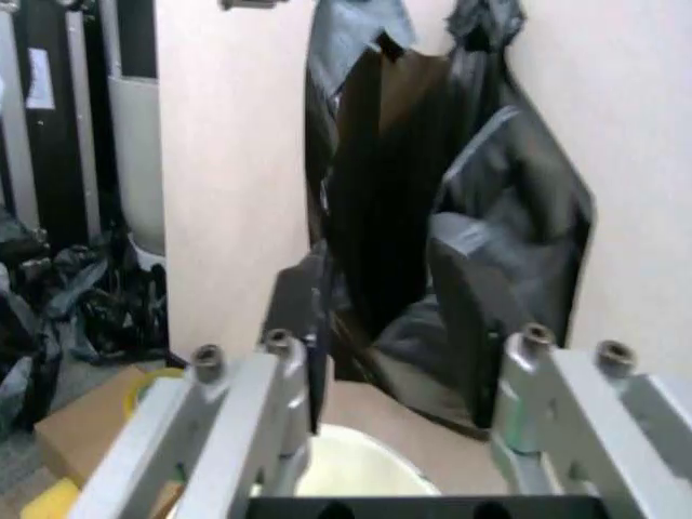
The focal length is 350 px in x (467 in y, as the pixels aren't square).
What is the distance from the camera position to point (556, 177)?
35.1 centimetres

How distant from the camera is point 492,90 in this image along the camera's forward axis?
0.393m

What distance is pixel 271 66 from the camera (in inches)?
22.49

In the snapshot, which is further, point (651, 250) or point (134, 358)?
point (134, 358)

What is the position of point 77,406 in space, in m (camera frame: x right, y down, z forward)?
(-0.501, 0.209, 0.662)

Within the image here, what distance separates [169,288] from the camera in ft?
2.639

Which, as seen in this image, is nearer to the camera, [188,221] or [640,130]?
[640,130]

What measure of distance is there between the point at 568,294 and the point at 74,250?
1.197 m

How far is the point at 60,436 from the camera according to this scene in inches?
23.90

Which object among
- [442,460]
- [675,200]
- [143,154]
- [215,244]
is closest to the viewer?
[675,200]

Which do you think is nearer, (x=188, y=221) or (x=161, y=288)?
(x=188, y=221)

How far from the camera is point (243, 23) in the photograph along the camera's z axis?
1.912 ft

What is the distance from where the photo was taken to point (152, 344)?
2.936 ft

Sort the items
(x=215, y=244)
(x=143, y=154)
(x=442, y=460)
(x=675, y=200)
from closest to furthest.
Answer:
(x=675, y=200), (x=442, y=460), (x=215, y=244), (x=143, y=154)

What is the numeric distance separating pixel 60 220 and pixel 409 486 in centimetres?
110.8

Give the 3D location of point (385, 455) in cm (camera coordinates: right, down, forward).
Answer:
(4.6, 15.3, 36.4)

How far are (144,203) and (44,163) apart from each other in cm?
24.3

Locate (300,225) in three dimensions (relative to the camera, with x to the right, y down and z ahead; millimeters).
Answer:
(-70, -43, 599)

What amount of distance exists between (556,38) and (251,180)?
0.478m

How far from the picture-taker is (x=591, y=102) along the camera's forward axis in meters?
0.385

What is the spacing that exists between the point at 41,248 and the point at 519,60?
104.5 centimetres

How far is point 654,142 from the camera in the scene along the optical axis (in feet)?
1.200

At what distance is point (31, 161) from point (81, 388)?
1.595 feet
